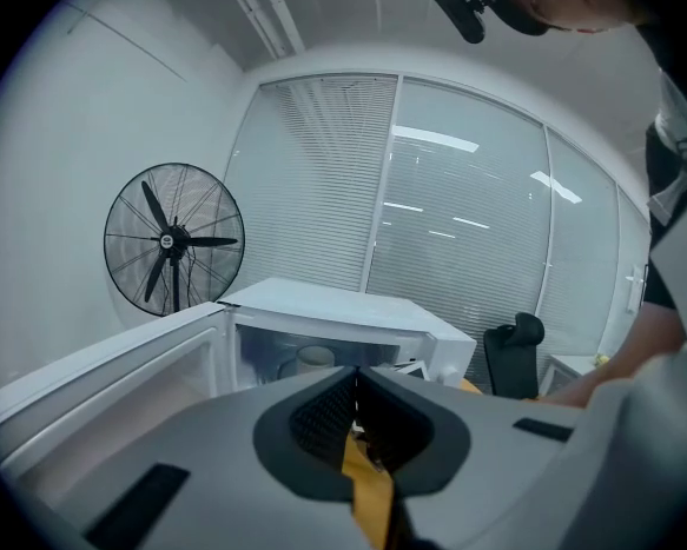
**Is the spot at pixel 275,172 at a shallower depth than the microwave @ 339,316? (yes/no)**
No

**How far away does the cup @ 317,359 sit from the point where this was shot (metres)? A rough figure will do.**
Maybe 0.32 metres.

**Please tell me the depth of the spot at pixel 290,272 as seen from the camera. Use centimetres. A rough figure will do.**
Roughly 101 centimetres from the viewpoint.

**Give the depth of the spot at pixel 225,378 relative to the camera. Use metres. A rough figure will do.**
Estimated at 0.24 metres.

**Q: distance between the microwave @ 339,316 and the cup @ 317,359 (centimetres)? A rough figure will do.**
They're about 11 centimetres apart.

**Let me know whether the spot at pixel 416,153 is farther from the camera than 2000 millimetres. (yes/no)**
No

